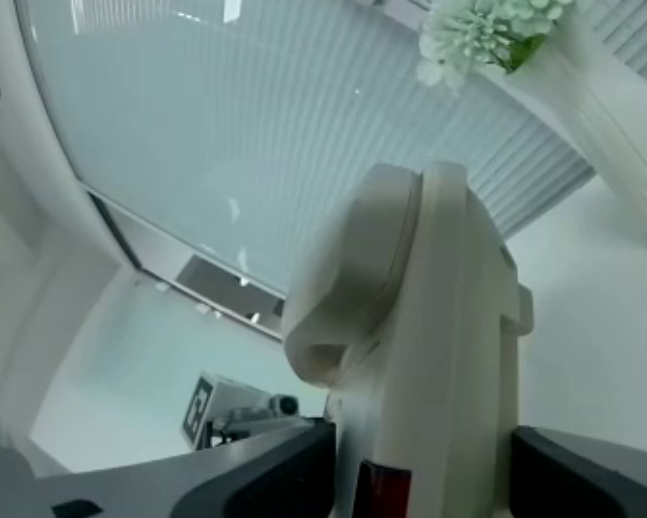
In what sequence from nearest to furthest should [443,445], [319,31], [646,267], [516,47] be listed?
[443,445] < [516,47] < [646,267] < [319,31]

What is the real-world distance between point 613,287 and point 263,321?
1.95 metres

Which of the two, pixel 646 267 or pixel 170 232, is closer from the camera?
pixel 646 267

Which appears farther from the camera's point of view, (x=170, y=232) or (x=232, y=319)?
(x=232, y=319)

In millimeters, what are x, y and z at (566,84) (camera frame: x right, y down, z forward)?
(136, -112, 122)

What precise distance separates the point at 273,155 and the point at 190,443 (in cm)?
56.9

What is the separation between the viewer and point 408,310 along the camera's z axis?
0.07 m

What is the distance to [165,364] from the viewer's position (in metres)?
1.78

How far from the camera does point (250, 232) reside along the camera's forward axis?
944 mm

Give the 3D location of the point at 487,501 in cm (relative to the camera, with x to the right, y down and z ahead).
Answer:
(4.3, 7.3, 6.0)

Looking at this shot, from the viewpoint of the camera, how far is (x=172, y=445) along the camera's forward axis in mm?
1564

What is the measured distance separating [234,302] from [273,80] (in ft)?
5.73

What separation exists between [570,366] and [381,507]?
0.943ft

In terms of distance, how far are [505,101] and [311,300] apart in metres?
0.43

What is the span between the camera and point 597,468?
0.04 metres

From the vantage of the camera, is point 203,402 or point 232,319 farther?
point 232,319

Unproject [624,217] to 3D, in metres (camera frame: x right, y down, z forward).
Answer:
(0.331, -0.057, 0.215)

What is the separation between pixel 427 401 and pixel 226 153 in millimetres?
764

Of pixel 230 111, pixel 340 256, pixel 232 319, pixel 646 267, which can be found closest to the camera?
pixel 340 256

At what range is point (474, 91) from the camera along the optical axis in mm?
362

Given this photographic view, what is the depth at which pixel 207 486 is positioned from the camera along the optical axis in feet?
0.20

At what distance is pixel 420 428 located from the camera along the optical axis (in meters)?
0.06

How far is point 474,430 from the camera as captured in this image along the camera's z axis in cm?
6.5
